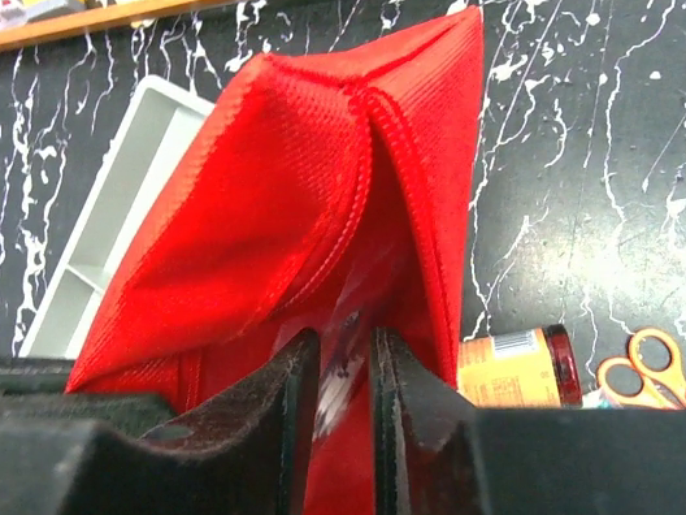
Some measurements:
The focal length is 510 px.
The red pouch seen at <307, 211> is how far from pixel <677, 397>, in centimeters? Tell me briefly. distance from pixel <677, 397> to the red pouch seen at <307, 211> is roughly 25.2 cm
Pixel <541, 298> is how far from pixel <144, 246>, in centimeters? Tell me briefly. distance from pixel <144, 246> to pixel <541, 298> is roughly 24.6 cm
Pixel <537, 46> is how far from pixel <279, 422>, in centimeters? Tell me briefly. distance from pixel <279, 422> to pixel <537, 46> is roughly 29.4 cm
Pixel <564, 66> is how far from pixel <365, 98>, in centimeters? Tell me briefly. distance from pixel <365, 98> to pixel <564, 66> is roughly 24.5 cm
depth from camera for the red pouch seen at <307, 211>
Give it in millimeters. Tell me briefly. The red pouch seen at <307, 211> is at a depth of 103 mm.
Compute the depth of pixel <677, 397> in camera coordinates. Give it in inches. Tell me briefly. The camera sees pixel <677, 397> at a depth of 10.0 in.
